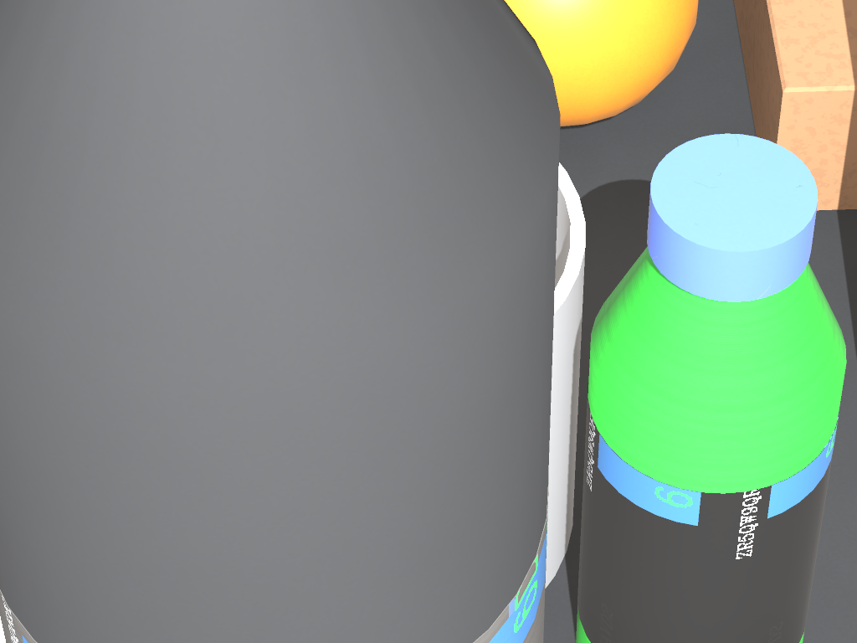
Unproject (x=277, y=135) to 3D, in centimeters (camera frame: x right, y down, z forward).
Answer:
(-1.8, -2.2, 32.1)

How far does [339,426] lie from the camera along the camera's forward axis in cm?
34.2

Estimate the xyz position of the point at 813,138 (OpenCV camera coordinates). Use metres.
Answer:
(0.094, -0.045, 0.652)

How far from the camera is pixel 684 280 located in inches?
18.94

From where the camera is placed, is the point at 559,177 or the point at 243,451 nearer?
the point at 243,451

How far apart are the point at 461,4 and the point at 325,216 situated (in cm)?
3.4

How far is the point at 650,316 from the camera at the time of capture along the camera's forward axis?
0.493 meters

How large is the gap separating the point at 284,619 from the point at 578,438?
0.261 meters

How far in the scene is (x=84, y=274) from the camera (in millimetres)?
329

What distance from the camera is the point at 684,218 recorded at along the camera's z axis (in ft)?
1.565

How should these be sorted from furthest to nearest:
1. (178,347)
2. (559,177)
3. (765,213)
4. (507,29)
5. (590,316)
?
(590,316), (559,177), (765,213), (507,29), (178,347)

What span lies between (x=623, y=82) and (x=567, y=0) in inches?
1.11

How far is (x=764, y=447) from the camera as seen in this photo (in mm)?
498

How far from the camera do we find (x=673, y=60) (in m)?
0.671

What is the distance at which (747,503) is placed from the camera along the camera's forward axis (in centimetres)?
50.9

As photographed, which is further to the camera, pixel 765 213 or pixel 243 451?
pixel 765 213

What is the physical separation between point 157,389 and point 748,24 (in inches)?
15.41
